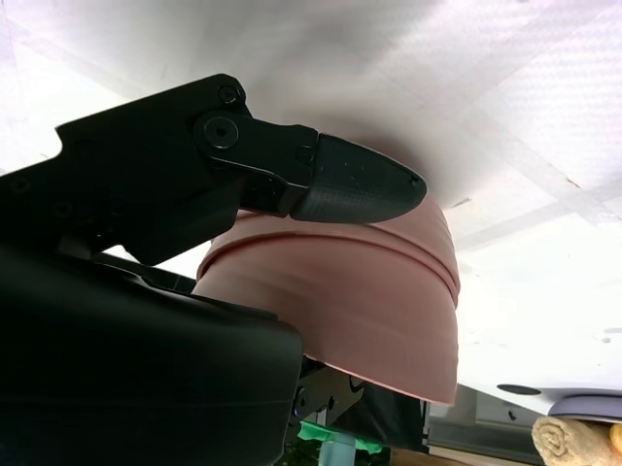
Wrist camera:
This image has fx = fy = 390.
> I need the actual distance from the spot at pixel column 568, row 421 to the spot at pixel column 299, row 451, not the on-screen one.
a) 315 centimetres b) 446 centimetres
a) 315 centimetres
> Find the depth of the spot at pixel column 568, row 421.
a) 82 centimetres b) 47 centimetres
b) 47 centimetres
> Please verify whether the lens is less than 10 centimetres from the spot at pixel column 43, row 149.
a) No b) Yes
a) No
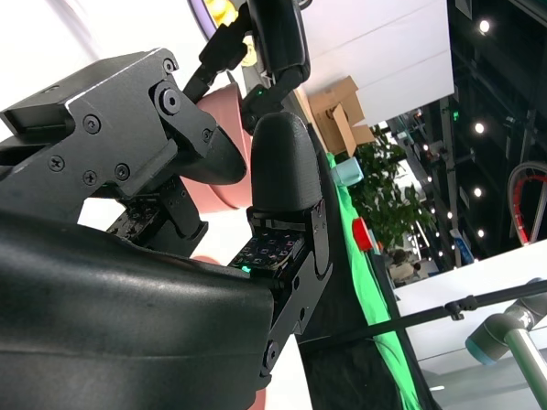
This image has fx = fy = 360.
> I need the actual distance from the spot at pixel column 392, row 73 to the spot at pixel column 483, row 152, not the on-screen one.
a) 165 centimetres b) 285 centimetres c) 55 centimetres d) 95 centimetres
b) 285 centimetres
> Find the depth of the spot at pixel column 374, row 404.
a) 46 centimetres b) 76 centimetres
b) 76 centimetres
> Please verify whether the lens is less than 330 centimetres from the spot at pixel column 483, row 152.
a) No b) Yes
a) No
